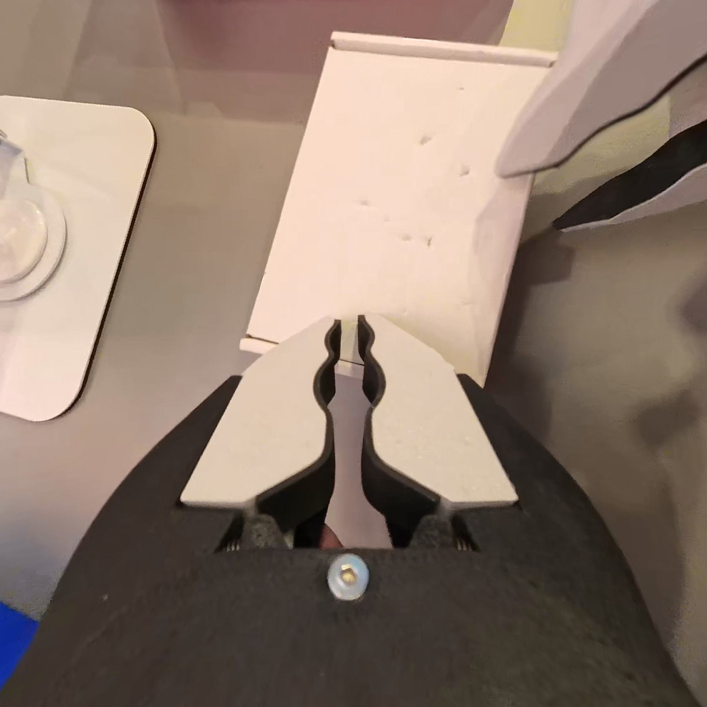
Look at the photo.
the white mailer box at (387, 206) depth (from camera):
144 millimeters
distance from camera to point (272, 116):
220 millimeters
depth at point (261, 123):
220 millimeters
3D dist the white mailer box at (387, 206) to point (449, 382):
90 millimeters
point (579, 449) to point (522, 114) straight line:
156 millimeters
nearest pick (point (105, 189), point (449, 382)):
Point (449, 382)
